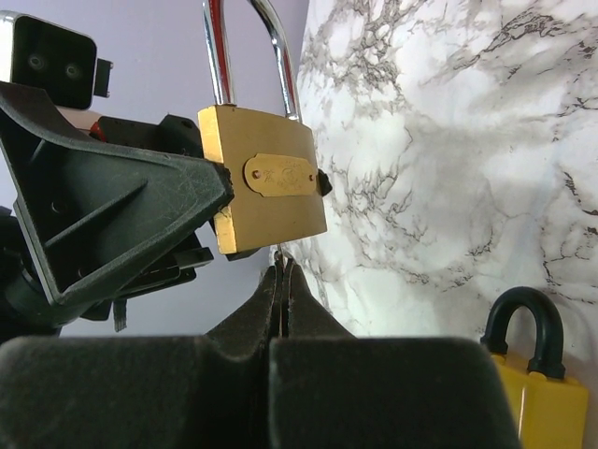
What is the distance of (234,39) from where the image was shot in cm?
59.6

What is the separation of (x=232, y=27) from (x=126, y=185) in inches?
21.71

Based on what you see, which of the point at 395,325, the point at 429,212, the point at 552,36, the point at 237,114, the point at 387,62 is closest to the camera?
the point at 237,114

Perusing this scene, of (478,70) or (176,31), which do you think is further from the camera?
(176,31)

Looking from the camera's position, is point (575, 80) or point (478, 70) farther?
point (478, 70)

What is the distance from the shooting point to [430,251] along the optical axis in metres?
0.216

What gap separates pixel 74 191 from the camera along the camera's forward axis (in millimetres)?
149

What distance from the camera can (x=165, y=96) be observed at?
23.52 inches

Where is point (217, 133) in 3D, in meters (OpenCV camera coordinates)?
(-0.028, -0.031, 0.120)

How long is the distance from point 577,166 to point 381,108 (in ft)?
0.595

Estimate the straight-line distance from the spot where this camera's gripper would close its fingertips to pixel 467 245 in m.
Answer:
0.099

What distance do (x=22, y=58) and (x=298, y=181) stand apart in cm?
15.7

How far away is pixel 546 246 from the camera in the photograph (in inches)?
5.69

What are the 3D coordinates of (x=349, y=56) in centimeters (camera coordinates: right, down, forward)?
(5.0, -17.6, 37.9)

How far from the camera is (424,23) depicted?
0.246 meters

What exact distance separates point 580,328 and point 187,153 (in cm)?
20.6

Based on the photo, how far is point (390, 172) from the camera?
272 millimetres

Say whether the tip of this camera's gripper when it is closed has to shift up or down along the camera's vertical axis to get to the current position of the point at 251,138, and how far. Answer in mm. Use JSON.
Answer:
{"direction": "up", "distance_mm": 51}

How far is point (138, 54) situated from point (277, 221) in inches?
22.28

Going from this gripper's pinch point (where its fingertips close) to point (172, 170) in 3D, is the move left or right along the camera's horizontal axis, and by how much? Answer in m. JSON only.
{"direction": "left", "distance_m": 0.038}

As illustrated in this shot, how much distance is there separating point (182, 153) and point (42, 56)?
83 millimetres

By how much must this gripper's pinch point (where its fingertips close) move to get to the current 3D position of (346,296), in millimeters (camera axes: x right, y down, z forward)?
(46, 43, 179)

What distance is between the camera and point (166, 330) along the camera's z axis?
28.37 inches

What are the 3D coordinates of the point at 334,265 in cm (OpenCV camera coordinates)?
(3.2, 3.8, 36.4)

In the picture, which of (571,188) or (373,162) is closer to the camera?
(571,188)

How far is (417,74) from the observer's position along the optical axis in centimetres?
25.0

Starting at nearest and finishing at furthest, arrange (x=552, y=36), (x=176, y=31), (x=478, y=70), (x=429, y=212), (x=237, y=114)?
(x=237, y=114), (x=552, y=36), (x=478, y=70), (x=429, y=212), (x=176, y=31)
